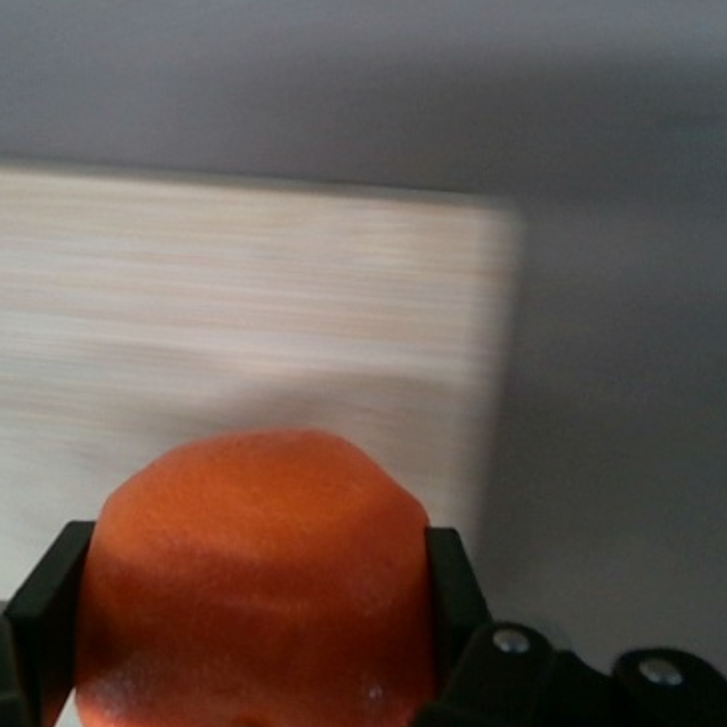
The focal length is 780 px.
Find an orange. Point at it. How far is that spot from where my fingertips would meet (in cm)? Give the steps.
Where the fingertips would meet: at (261, 587), depth ≈ 16.4 cm
Orange: at (256, 624), depth ≈ 12.4 cm
Ahead = object depth - fingertip depth = 12.4 - 16.4 = -4.0 cm
Right of the fingertips ≈ 0.2 cm
Down from the fingertips ≈ -0.9 cm
Distance = sqrt(ahead^2 + right^2 + down^2) = sqrt((-4.0)^2 + 0.2^2 + (-0.9)^2) = 4.1 cm
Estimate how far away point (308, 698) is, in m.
0.12
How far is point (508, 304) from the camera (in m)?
0.20
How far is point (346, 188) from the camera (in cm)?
18.5
